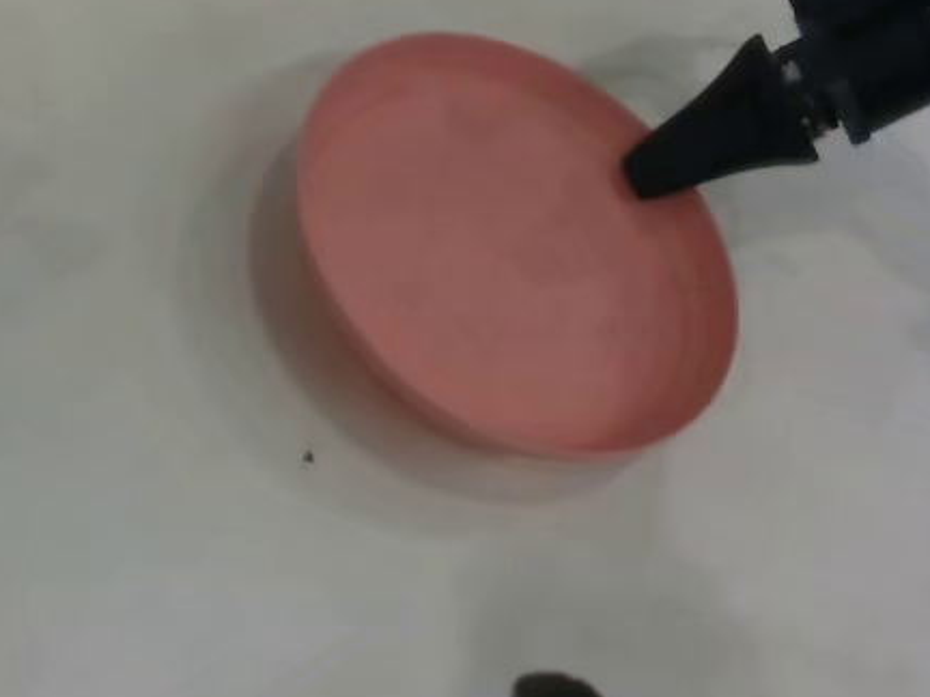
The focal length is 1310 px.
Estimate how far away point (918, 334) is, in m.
0.654
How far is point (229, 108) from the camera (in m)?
0.565
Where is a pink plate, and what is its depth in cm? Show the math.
Pixel: (552, 313)
Edges: (360, 57), (660, 437)
Size in pixels = √((660 - 360)² + (437 - 57)²) = 484 px
Actual size ≈ 20.0 cm
Distance = focal length × actual size / size in pixels = 1310 × 20.0 / 484 = 54.1 cm
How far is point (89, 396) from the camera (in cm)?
48.5
